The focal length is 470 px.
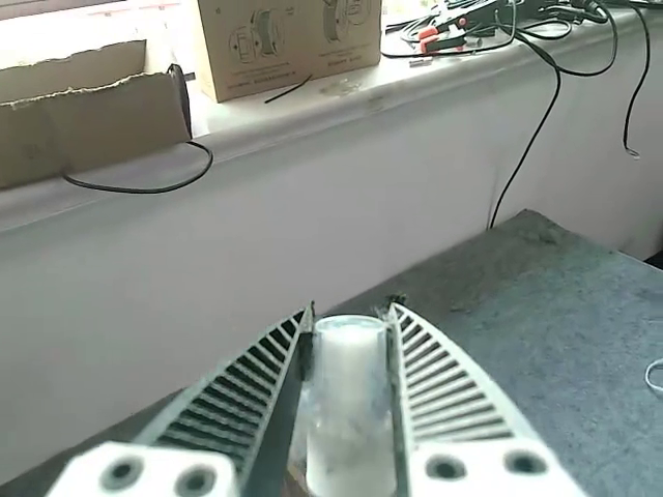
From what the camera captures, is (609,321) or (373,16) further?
(609,321)

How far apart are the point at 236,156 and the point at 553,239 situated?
46.9 cm

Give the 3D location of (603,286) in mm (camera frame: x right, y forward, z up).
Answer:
(327, 563, -45)

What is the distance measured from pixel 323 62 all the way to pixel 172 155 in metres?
0.206

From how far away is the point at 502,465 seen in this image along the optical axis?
0.244 ft

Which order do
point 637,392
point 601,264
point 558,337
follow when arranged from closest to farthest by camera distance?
1. point 637,392
2. point 558,337
3. point 601,264

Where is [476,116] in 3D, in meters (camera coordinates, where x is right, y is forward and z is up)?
(0.177, 0.571, 0.161)

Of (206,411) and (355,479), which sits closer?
(206,411)

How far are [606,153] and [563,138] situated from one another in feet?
0.484

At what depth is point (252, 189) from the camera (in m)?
0.441

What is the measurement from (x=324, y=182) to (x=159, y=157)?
7.58 inches

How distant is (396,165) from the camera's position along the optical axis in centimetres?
53.2

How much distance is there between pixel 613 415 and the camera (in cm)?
42.1

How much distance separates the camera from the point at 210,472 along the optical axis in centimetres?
7.5

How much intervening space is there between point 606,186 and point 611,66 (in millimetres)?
231

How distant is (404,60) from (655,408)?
417 millimetres

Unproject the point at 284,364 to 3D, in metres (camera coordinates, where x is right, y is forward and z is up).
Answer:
(-0.011, 0.110, -0.027)

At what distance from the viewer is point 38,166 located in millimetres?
299

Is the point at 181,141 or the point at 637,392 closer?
the point at 181,141

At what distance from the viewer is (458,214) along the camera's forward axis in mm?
636

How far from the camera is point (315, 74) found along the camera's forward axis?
0.467 m

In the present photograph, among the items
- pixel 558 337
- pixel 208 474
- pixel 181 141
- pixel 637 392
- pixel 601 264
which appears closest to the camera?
pixel 208 474

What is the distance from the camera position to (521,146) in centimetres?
65.0
